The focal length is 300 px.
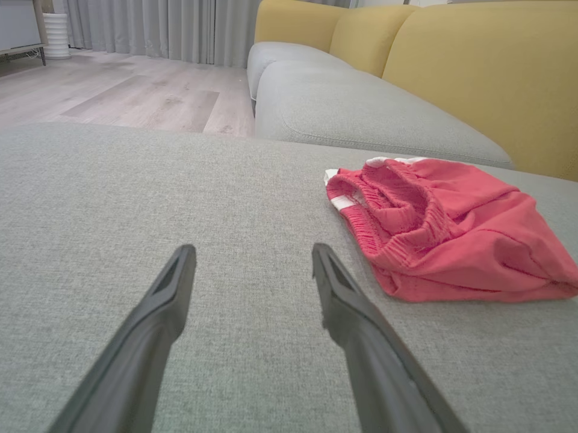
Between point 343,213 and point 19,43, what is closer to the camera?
point 343,213

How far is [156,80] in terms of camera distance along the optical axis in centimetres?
222.9

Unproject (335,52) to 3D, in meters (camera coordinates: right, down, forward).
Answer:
(0.350, -1.273, 2.374)

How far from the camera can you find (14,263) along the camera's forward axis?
0.516 ft

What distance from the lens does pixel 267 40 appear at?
2.543 m

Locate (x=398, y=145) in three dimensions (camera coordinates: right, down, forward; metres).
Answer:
(0.220, -0.143, 0.636)

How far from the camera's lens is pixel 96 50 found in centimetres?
301.1

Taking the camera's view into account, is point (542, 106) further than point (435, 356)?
Yes

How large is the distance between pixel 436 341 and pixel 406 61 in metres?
1.455

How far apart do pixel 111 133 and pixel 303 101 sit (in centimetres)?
50.0

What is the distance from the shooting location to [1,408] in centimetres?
10.4

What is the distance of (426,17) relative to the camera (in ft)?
4.215

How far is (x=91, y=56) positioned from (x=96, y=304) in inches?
138.87

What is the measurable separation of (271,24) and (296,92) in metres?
2.095

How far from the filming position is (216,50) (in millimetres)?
3185

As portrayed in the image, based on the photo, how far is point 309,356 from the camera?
6.01 inches

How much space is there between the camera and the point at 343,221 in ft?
0.827

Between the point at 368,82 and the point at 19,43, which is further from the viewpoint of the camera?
the point at 19,43

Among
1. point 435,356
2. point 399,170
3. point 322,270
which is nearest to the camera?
point 322,270

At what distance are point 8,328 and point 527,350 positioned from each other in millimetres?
289

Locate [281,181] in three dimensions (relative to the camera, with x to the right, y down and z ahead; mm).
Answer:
(-8, -34, 292)

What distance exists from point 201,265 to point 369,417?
142 millimetres

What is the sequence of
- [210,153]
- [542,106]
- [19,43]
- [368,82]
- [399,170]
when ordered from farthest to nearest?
[19,43] > [368,82] > [542,106] > [210,153] > [399,170]
